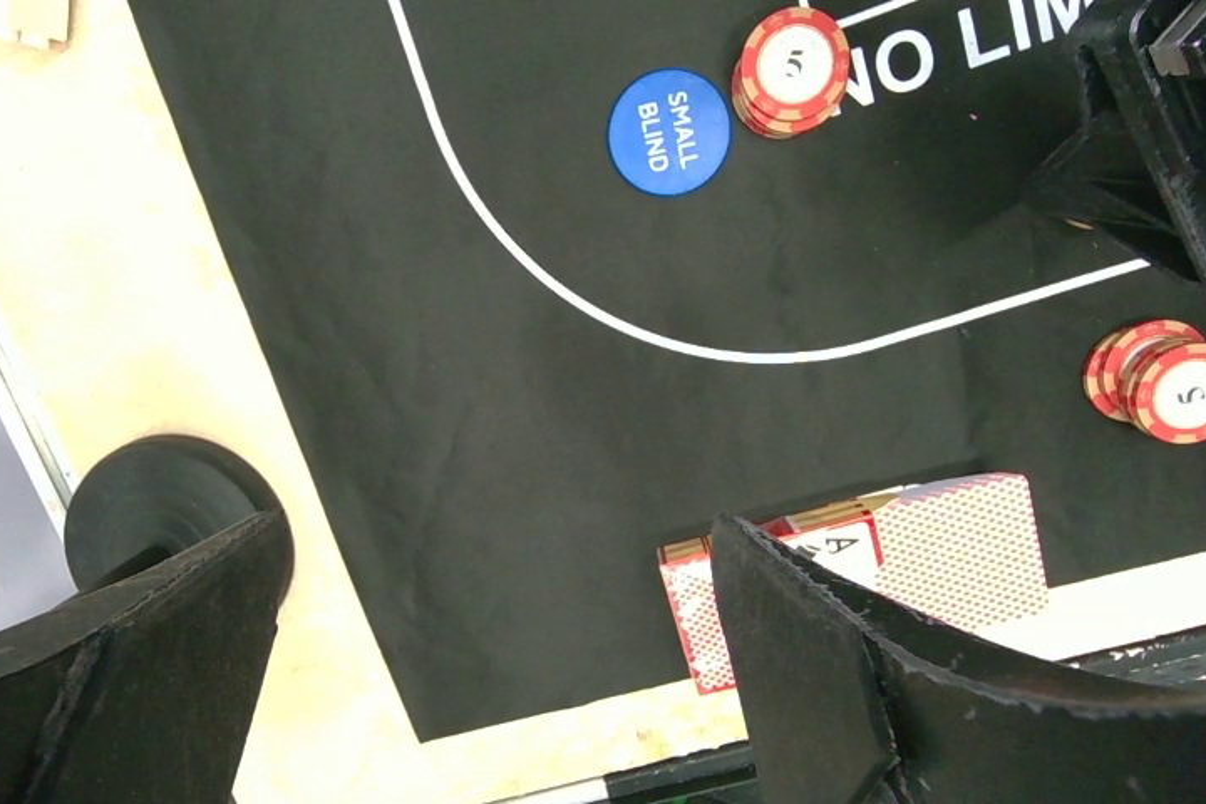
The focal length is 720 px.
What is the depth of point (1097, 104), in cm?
19.3
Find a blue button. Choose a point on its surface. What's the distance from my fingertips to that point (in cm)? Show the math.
Where the fingertips would meet: at (498, 527), depth ~ 14.8 cm
Blue button: at (670, 126), depth ~ 28.7 cm
Forward = object depth - fingertip depth = 28.7 - 14.8 = 13.9 cm
Right of the fingertips ~ 6.1 cm
Down from the fingertips ~ -13.7 cm
Total distance = sqrt(forward**2 + right**2 + down**2) = sqrt(13.9**2 + 6.1**2 + (-13.7)**2) = 20.4 cm
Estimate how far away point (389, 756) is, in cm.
36.5
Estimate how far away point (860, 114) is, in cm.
28.3
